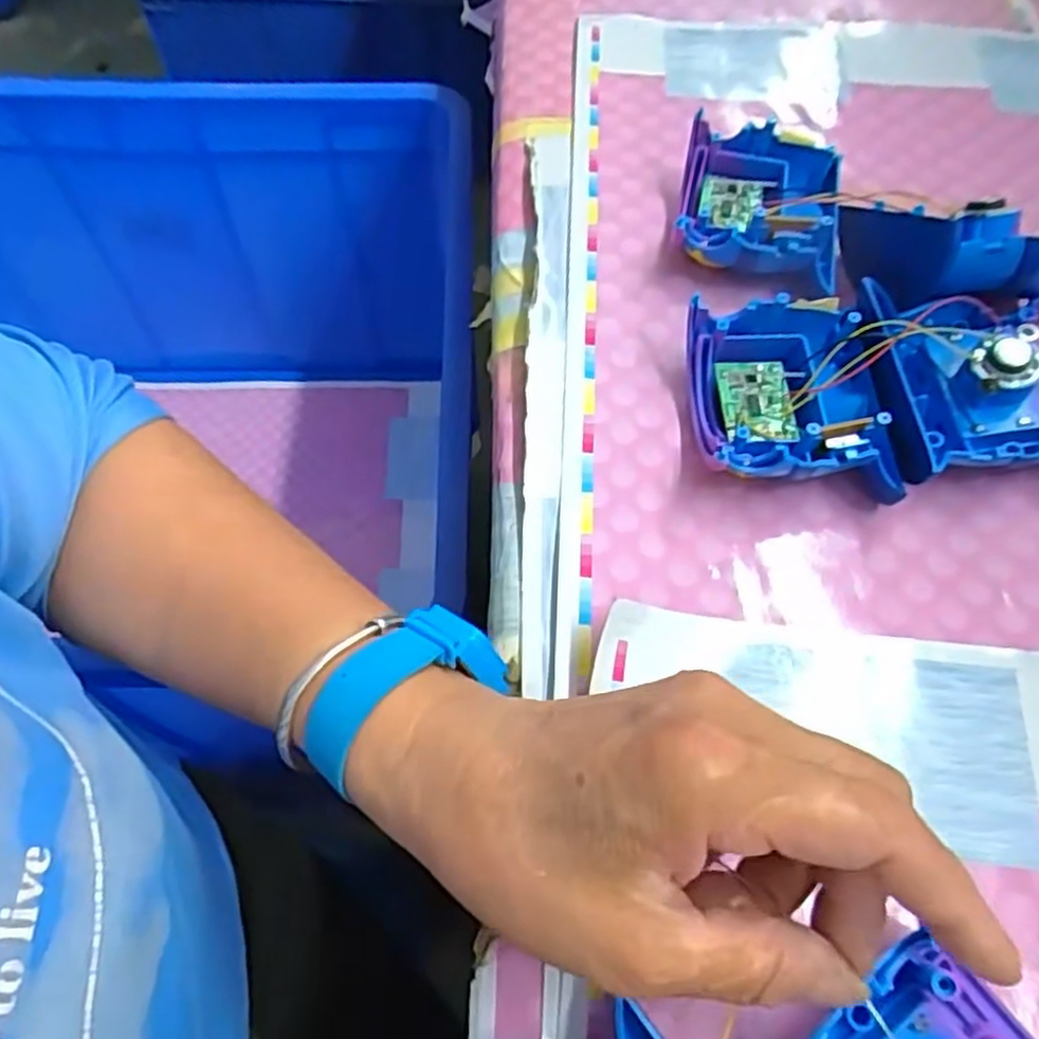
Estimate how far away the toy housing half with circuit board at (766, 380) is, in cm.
32.3
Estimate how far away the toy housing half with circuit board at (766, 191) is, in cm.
37.4
